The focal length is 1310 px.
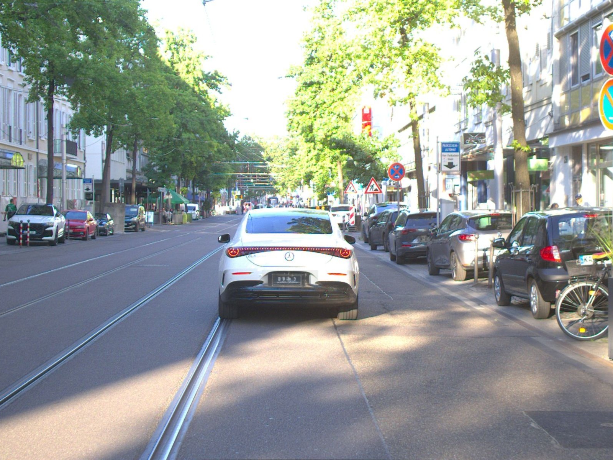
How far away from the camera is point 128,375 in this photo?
1150 centimetres

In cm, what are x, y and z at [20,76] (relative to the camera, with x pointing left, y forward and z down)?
(1551, 7114, -831)

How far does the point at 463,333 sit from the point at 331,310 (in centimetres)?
166

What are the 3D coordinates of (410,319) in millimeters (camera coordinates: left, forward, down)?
(-1395, 17652, 1197)

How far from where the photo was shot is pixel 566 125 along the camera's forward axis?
39.0 metres

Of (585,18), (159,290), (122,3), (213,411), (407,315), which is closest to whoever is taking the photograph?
(213,411)

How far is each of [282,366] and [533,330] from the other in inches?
217

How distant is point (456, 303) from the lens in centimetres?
2106

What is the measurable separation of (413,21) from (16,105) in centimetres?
3558

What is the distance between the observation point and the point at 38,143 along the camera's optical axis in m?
76.3

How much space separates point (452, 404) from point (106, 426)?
2.81 metres

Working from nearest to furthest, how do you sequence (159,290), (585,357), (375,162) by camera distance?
(585,357) → (159,290) → (375,162)

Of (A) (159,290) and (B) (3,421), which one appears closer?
(B) (3,421)

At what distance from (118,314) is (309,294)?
321 centimetres

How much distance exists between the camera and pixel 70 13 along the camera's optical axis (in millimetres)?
39924

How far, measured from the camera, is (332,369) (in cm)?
1209

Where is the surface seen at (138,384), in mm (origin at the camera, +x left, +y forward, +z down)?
(1406, 10975, 1283)

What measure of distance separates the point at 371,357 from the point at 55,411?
4.33m

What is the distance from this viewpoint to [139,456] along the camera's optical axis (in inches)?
308

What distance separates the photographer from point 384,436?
28.4ft

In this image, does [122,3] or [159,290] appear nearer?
[159,290]

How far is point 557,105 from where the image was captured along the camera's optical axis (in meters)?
40.4

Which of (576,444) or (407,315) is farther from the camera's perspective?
(407,315)
